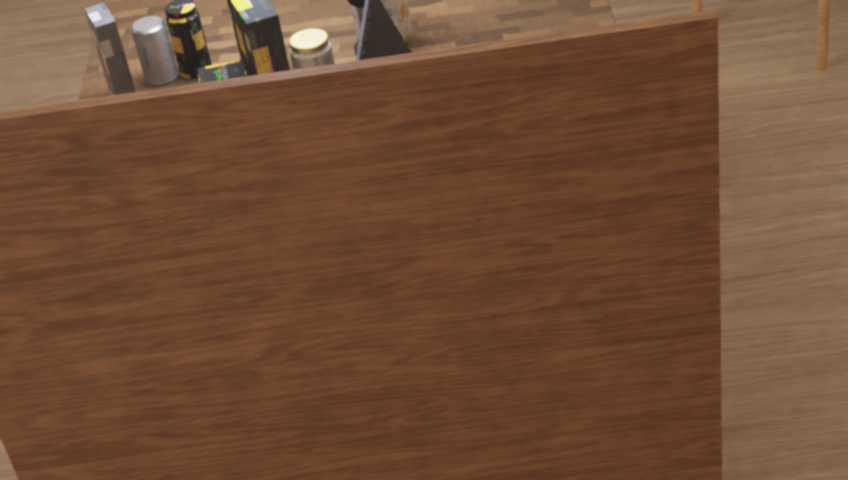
Query: what depth is the can at column 154, row 51 at
A rough figure will do.
Result: Approximately 2.8 metres.
Query: What depth does the camera see the box at column 110, row 50 at? A rough figure will do.
Result: Approximately 2.7 metres.
Query: Depth of the point at column 271, row 51 from the viewer? A rough figure will do.
Result: Approximately 2.6 metres.
Query: quick q: the jar at column 187, row 37 farther from cam than the point at column 785, row 7?
Result: No.
Query: How far off is the point at column 648, row 150 from the jar at column 187, row 37? A rough figure will do.
Result: Approximately 1.2 metres.
Query: Please give distance of the can at column 154, row 51 from the box at column 110, row 50. A rough figure will do.
Result: Approximately 0.1 metres.
